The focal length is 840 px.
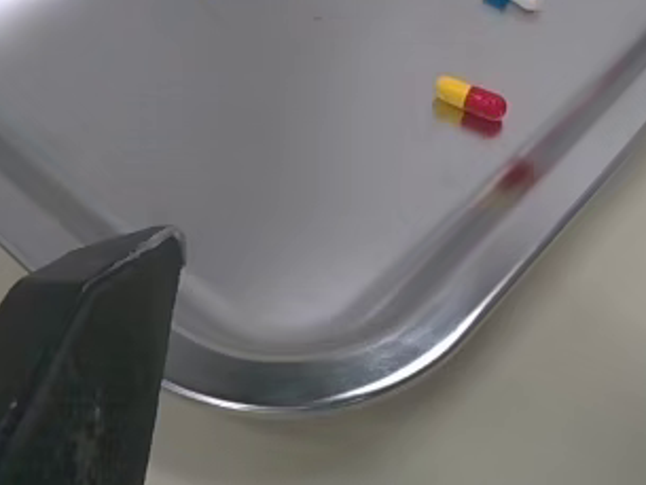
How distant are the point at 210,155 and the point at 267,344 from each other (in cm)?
5.7

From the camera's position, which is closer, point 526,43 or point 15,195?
point 15,195

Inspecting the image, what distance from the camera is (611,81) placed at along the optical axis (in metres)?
0.228

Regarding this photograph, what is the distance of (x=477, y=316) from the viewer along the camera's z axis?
0.529 feet

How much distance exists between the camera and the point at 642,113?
19.0cm

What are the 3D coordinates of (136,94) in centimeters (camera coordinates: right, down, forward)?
(-5.0, -4.0, 22.9)

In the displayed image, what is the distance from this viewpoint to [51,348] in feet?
0.235

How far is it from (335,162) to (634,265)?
78 mm

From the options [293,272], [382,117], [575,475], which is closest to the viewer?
[575,475]

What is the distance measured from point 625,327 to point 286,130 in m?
0.099

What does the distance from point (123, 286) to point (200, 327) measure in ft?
0.334

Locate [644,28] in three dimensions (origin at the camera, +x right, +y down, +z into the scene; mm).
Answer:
(98, -65, 243)

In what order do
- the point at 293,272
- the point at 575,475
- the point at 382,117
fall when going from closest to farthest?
the point at 575,475
the point at 293,272
the point at 382,117

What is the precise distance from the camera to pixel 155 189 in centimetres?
21.0

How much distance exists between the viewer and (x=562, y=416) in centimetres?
17.6

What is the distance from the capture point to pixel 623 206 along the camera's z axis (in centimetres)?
20.6

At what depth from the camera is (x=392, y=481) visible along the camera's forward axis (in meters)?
0.170

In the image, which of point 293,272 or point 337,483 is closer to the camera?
point 337,483

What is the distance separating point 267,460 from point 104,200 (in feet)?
0.254

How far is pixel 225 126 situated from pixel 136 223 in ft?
0.120

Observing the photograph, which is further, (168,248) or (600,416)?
(600,416)

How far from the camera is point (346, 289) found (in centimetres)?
19.4

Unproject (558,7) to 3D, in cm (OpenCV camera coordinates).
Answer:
(7.3, -7.3, 24.9)
